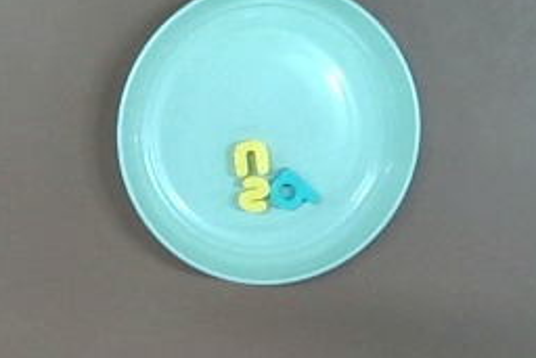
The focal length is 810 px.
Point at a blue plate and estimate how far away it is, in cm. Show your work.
Location: (281, 63)
Opposite edges: (118, 131), (419, 131)
Span in pixels = 419 − 118 = 301 px
Actual span ≈ 19.7 cm
Distance from the camera = focal length × actual span ÷ span in pixels = 810 × 19.7 ÷ 301 = 53.0 cm
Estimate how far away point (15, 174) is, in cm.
55.2
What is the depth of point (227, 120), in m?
0.543
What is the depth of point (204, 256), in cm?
55.0
